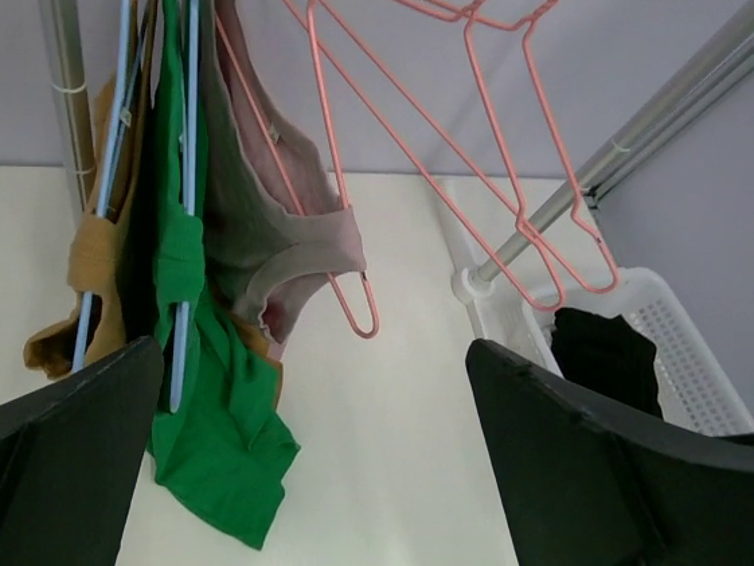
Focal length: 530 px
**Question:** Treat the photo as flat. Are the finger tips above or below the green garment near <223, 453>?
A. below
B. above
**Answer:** B. above

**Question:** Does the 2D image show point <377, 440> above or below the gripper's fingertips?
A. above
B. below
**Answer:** B. below

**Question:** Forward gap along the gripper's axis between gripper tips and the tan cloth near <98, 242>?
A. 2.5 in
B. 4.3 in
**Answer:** B. 4.3 in

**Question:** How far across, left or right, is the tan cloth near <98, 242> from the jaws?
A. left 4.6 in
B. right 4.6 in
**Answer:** A. left 4.6 in

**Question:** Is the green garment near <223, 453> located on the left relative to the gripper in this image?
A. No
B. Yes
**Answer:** B. Yes

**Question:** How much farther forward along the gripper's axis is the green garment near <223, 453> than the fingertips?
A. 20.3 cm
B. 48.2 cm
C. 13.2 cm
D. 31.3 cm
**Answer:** C. 13.2 cm

